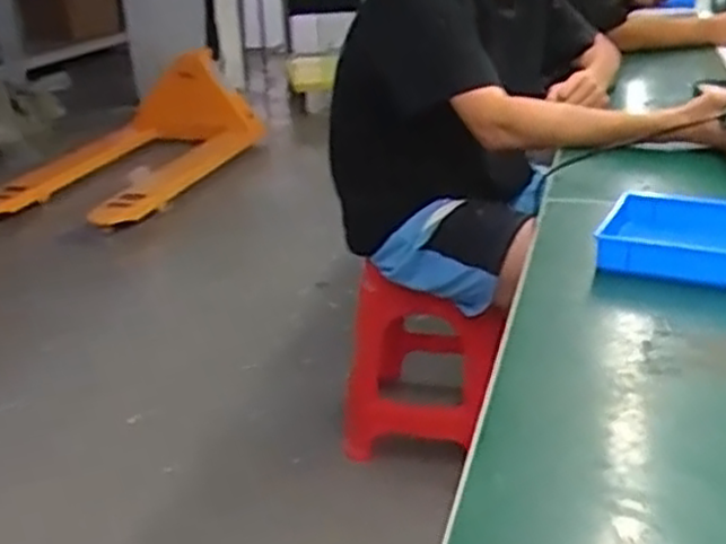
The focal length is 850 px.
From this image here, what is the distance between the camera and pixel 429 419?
5.388 feet

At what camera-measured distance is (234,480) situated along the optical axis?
1.760m

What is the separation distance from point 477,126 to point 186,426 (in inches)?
39.03

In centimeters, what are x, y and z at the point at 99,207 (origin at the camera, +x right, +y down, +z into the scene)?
(-82.3, -20.3, 268.5)

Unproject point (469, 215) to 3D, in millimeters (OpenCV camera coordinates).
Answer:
(174, -93, 1393)

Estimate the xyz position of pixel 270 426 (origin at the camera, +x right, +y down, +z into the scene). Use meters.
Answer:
(-0.191, 0.319, 1.768)

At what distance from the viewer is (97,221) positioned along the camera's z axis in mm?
2716

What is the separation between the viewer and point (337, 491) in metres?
1.644

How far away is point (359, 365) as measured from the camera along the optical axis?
5.459 ft

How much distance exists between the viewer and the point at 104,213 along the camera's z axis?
8.755ft

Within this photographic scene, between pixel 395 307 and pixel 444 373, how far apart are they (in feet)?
1.471

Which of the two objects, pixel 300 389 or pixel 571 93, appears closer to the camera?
pixel 571 93

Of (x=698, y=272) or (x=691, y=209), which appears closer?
(x=698, y=272)

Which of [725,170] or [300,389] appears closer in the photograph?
[725,170]

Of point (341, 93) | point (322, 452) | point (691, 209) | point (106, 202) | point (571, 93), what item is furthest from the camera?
point (106, 202)

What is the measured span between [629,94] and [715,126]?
78.4 cm

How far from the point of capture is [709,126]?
3.644ft

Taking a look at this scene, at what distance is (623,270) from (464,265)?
24.24 inches

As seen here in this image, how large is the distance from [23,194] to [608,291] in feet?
7.654

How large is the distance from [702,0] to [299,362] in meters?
1.662

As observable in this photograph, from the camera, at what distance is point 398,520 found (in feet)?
5.108

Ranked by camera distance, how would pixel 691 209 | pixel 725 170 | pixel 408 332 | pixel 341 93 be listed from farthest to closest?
pixel 408 332
pixel 341 93
pixel 725 170
pixel 691 209

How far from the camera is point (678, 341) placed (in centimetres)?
69.1
